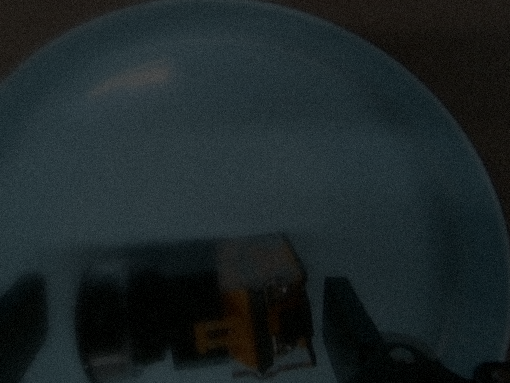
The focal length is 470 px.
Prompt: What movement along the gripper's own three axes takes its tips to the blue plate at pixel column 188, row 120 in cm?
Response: 0.2 cm right, 6.4 cm up and 0.4 cm back

